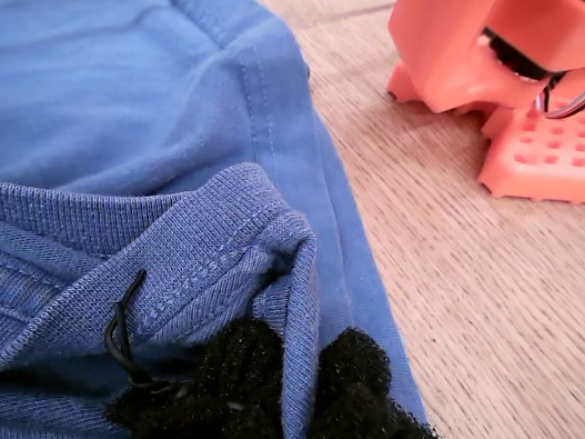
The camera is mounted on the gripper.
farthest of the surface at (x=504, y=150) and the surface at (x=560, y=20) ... The surface at (x=504, y=150)
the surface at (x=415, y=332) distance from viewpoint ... 102 mm
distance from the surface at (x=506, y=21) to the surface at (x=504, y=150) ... 39 mm
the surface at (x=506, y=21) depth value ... 115 mm
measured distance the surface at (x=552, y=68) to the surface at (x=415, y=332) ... 86 mm
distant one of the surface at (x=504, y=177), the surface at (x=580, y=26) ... The surface at (x=504, y=177)
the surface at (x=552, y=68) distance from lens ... 111 mm
